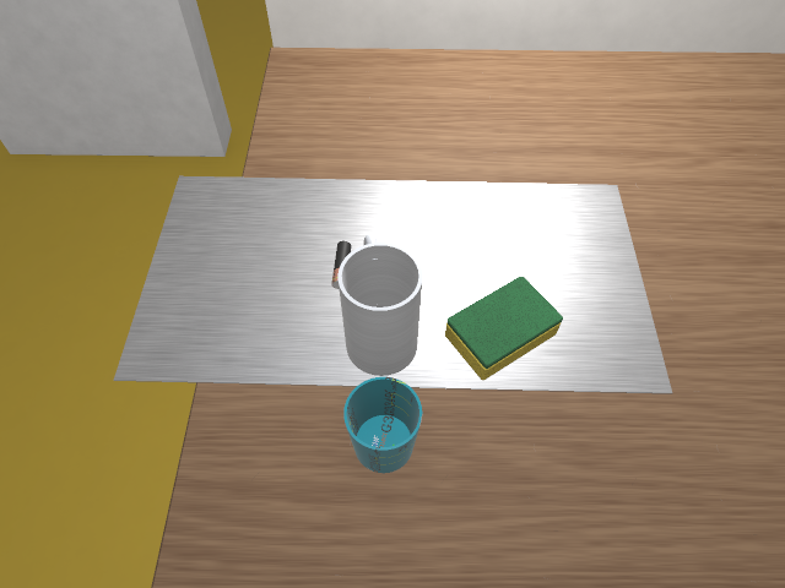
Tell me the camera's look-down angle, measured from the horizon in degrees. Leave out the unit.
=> 55
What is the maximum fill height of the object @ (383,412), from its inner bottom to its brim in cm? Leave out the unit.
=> 6
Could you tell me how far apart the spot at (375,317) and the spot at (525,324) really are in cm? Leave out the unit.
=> 15
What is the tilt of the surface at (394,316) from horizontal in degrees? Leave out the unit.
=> 90
